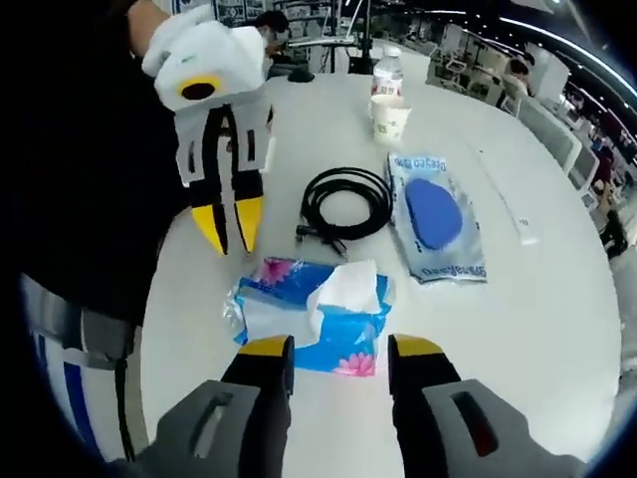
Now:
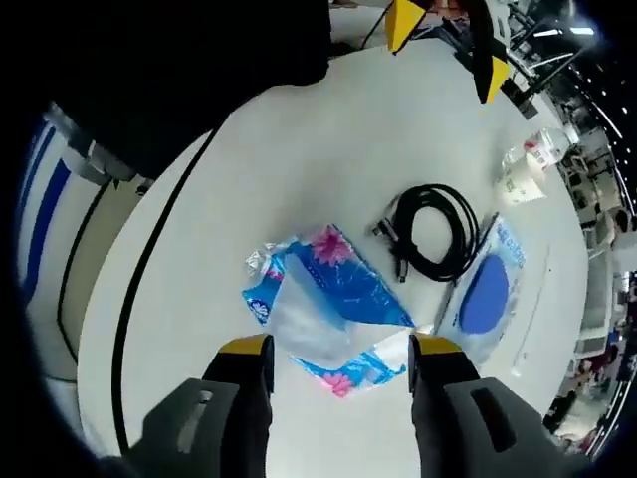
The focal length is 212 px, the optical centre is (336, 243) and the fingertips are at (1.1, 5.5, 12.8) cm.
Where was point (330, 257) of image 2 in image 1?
[278, 276]
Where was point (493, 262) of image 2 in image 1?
[415, 186]
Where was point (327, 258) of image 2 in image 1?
[276, 278]
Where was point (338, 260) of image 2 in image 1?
[285, 274]
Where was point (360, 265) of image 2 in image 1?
[302, 267]
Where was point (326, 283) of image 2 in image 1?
[288, 293]
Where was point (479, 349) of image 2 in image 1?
[466, 251]
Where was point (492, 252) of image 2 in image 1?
[408, 181]
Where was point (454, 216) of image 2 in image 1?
[353, 185]
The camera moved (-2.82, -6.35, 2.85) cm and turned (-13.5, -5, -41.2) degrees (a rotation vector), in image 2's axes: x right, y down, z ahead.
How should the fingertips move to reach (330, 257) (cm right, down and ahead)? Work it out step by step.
In image 1: (278, 276)
Lens distortion: small
Without the rotation = (278, 276) rotated by (13.5, 5, 41.2) degrees = (305, 190)
Disparity in y = 190 - 257 = -67 px
Pixels from centre = 190 - 243 = -53 px
Depth = (focal length * move down - pixels from centre * move ahead) / disparity = (212 * (-6.35) - (-53) * 2.85) / (-67) = (-1346.2 - (-151.05)) / (-67) = -1195.15 / (-67) = 17.8 cm
Right of the camera = (x - centre x) * depth / focal length = (330 - 336) * 17.8 / 212 = -0.5 cm
Down from the camera = (y - centre y) * depth / focal length = (257 - 243) * 17.8 / 212 = 1.2 cm
Offset = (right, down, depth) - fingertips = (-0.5, 1.2, 17.8) - (1.1, 5.5, 12.8) = (-1.6, -4.3, 5.0) cm
Between the fingers? no
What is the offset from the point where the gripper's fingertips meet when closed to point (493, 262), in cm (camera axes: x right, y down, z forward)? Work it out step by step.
In image 1: (415, 186)
Lens distortion: too large to triangulate
Depth ≈ 22.8 cm
Right of the camera ≈ 21.1 cm
Down from the camera ≈ 2.6 cm
Offset = (right, down, depth) - fingertips = (21.1, 2.6, 22.8) - (1.1, 5.5, 12.8) = (20.0, -2.9, 10.0) cm
Between the fingers? no
